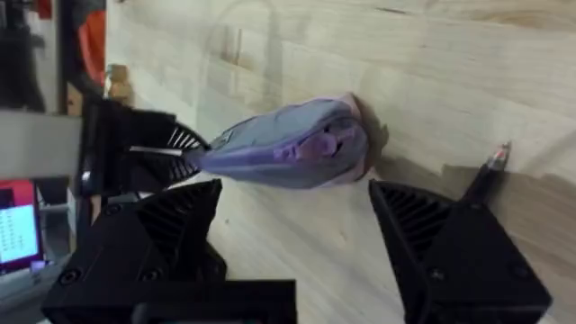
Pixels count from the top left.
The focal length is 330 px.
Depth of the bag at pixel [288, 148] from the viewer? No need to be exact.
25 cm.

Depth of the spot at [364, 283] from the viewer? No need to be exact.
32 cm.

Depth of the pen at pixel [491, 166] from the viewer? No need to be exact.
23 cm.

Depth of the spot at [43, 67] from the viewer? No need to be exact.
231 cm.

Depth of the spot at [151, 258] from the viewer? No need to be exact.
12 cm.

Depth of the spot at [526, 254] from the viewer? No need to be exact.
22 cm.

